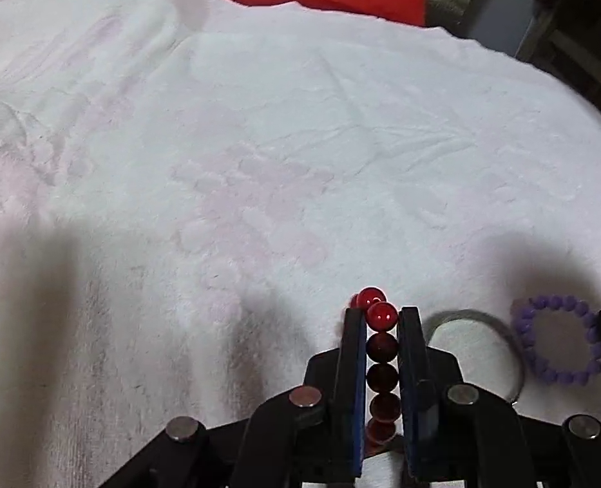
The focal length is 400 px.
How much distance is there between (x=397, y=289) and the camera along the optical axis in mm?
208

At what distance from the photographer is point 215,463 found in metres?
0.072

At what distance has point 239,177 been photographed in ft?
0.801

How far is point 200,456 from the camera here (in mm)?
68

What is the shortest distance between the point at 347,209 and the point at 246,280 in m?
0.079

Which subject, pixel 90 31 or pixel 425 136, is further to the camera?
pixel 90 31

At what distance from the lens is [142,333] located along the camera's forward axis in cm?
17.5

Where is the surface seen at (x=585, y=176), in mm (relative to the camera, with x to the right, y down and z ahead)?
(300, -70, 337)

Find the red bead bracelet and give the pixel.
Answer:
[381,371]

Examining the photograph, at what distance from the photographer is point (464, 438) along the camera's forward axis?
6.8cm

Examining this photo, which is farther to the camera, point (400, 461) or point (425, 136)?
point (425, 136)

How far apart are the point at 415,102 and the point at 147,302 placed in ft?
0.979

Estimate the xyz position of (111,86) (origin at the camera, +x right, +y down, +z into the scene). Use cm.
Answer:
(-17.1, -13.1, 29.9)

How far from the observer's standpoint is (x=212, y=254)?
0.675 feet

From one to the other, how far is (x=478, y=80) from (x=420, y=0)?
0.329m

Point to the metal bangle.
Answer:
[495, 343]

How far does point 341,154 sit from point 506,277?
141 millimetres

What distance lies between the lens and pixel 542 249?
0.248 metres

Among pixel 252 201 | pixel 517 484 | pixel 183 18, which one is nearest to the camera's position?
pixel 517 484
